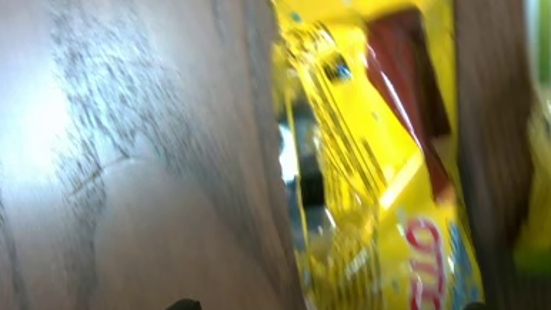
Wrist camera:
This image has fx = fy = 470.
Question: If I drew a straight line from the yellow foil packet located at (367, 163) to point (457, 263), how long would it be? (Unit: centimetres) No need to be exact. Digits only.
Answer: 3

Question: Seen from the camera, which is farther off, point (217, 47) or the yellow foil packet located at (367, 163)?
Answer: point (217, 47)

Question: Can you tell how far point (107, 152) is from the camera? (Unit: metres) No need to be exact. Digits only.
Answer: 0.14

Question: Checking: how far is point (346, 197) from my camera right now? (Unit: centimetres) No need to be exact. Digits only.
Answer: 12

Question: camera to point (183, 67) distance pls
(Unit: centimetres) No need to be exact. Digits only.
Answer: 14

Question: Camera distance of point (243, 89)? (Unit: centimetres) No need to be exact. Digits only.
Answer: 14

